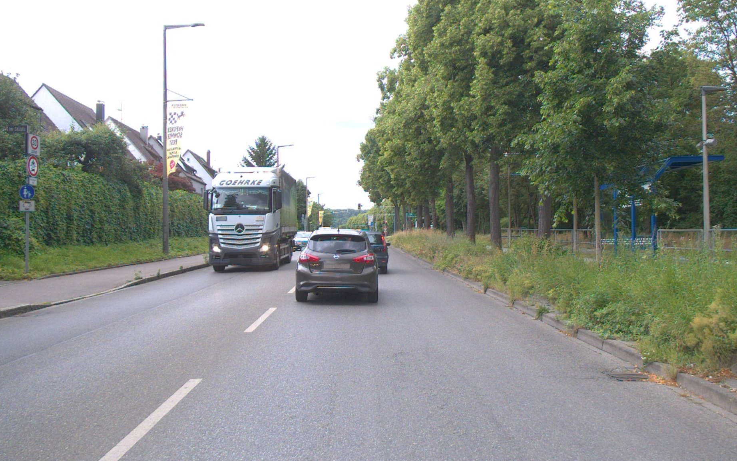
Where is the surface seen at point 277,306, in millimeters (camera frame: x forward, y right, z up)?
(12929, -1810, -1450)

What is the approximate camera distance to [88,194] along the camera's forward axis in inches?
1072

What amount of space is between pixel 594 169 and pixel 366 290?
212 inches

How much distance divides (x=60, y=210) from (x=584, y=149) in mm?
19381

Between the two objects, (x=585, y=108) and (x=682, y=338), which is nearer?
(x=682, y=338)

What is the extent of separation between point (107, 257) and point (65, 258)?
308 cm

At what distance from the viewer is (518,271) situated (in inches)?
581

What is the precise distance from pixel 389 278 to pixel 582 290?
1028cm

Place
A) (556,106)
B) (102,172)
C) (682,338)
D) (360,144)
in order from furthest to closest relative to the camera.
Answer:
(360,144)
(102,172)
(556,106)
(682,338)

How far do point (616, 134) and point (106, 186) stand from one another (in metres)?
22.7

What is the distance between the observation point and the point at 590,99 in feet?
43.4

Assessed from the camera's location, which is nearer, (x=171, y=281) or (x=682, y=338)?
(x=682, y=338)

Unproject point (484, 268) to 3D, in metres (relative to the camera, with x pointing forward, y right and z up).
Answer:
(18.56, 3.34, -1.03)

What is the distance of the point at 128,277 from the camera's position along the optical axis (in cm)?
2023

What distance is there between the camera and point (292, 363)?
7444 millimetres

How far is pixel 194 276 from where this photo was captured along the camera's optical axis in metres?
22.6

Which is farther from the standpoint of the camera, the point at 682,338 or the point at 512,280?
the point at 512,280

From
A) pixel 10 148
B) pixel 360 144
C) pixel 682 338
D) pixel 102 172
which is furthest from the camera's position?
pixel 360 144

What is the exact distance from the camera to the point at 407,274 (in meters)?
23.1

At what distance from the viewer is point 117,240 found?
30.2m

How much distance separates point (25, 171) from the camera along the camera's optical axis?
22.5 meters

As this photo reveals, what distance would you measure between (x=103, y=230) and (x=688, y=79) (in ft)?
114

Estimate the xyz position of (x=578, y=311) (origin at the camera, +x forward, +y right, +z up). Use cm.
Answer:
(1019, 334, -122)
